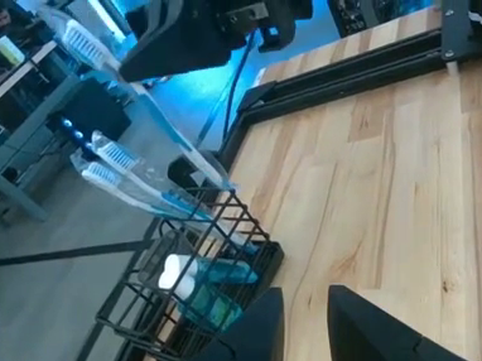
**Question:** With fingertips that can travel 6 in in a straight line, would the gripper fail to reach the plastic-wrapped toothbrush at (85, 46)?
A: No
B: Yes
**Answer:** B

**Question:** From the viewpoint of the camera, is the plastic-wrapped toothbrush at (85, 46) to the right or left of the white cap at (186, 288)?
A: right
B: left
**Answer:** B

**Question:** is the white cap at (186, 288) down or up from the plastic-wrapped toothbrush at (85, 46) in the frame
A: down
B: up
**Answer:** A

